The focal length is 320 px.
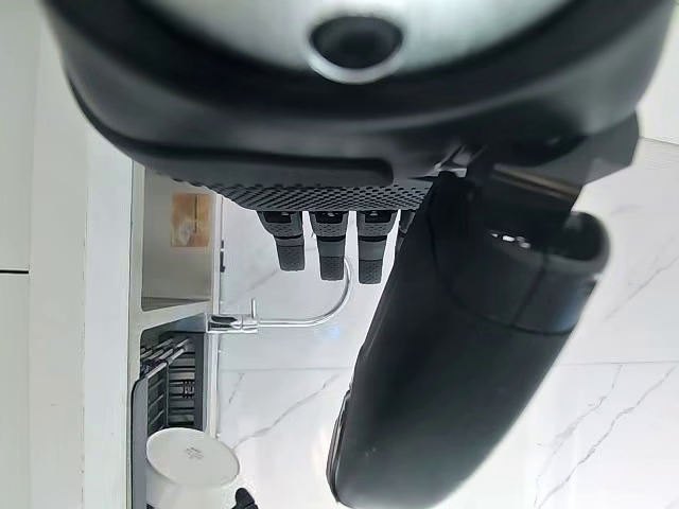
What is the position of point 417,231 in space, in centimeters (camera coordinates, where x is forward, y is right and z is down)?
(6.7, 1.3, -0.7)

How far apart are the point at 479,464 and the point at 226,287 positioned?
0.806m

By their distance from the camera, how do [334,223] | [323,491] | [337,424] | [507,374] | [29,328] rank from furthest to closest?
[323,491]
[29,328]
[334,223]
[337,424]
[507,374]

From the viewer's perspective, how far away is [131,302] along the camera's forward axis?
33.4 centimetres

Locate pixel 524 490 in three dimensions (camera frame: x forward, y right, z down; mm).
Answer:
(833, 440, 581)

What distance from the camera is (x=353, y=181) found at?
0.220ft

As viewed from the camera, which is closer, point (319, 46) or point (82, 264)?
point (319, 46)

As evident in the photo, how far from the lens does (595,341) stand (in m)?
0.874

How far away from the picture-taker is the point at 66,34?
0.045 meters

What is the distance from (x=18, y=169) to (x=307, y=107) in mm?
387

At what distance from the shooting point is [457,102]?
0.050 meters

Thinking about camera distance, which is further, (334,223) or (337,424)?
(334,223)

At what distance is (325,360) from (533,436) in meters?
0.580

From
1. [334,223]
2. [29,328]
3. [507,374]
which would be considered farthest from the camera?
[29,328]

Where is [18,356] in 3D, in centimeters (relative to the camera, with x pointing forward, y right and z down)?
(28.5, -30.4, 8.1)

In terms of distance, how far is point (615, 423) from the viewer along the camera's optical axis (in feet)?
2.896

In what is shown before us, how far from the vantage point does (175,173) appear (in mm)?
65

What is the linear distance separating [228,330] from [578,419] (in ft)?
3.051

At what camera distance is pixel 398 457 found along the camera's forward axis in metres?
0.081

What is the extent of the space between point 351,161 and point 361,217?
0.086 m

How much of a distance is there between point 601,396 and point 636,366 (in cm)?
13.9

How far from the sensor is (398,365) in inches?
2.90

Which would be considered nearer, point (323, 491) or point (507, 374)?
point (507, 374)
